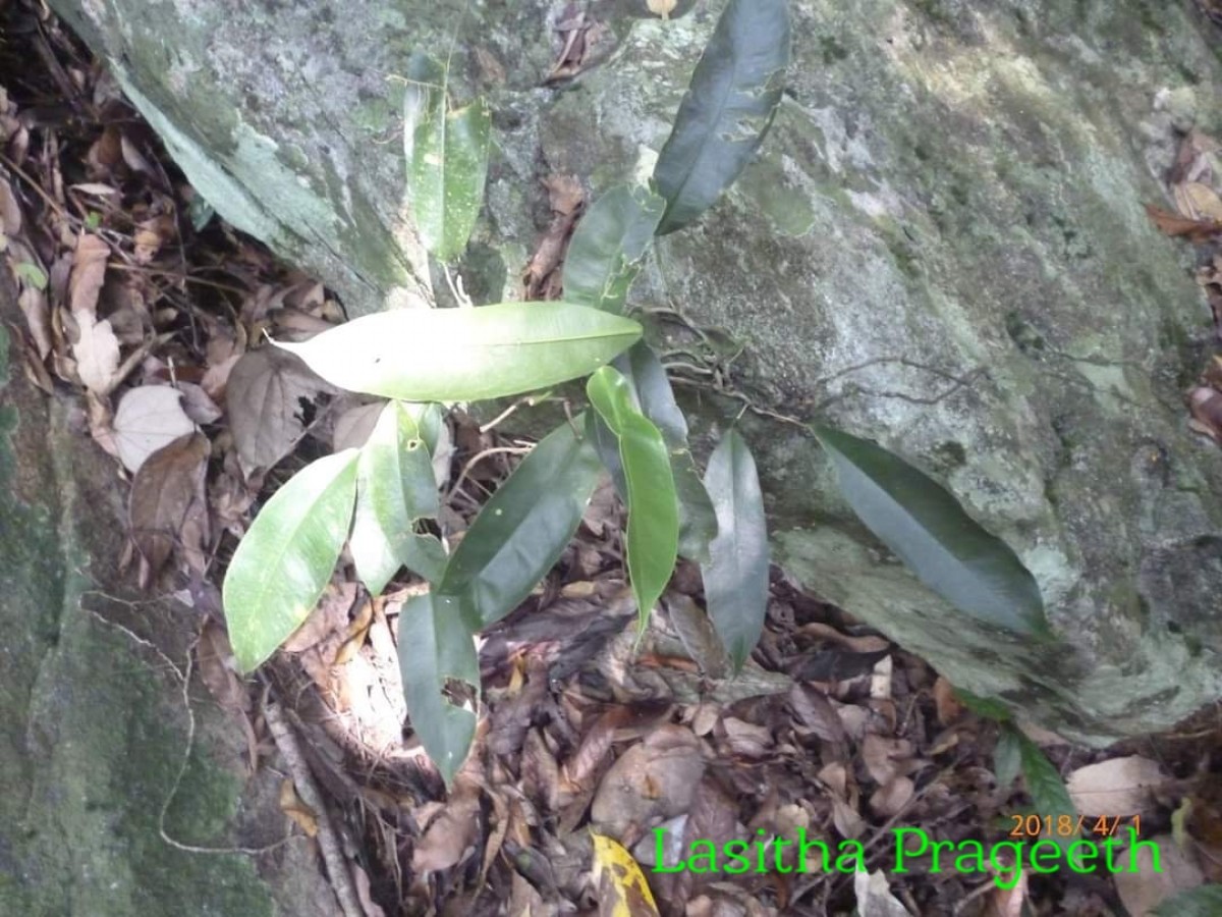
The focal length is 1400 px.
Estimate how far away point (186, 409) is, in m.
0.838
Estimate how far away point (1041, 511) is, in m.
0.652
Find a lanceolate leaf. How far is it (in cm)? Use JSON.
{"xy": [465, 348], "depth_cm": 52.2}
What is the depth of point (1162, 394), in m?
0.715
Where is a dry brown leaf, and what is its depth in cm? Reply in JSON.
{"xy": [169, 501], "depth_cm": 81.8}
